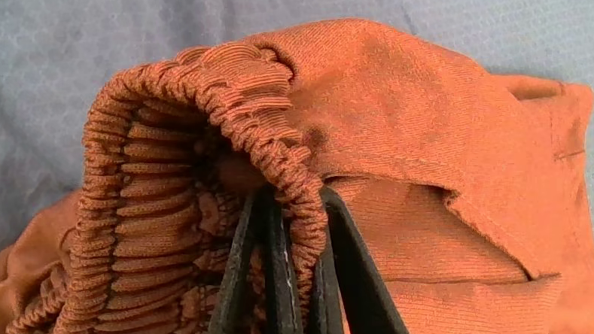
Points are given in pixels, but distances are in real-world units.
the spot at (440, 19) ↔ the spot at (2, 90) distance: 251 mm.
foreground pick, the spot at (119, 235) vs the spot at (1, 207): The spot at (119, 235).
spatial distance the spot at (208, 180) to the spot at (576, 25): 346 mm.
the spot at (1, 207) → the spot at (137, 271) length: 94 mm.
